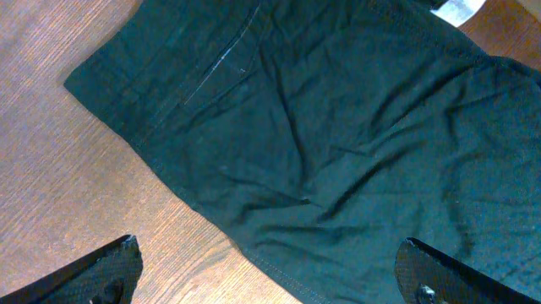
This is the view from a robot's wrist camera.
How far from the camera would you say the spot at [142, 51] is, in m?
=> 0.292 meters.
How far is the spot at [57, 182] from where the picture was taken, in m?
=> 0.290 meters.
Taking 0.43 meters as the threshold, is the spot at [363, 57] beyond it from the camera? Return a boolean.
=> False
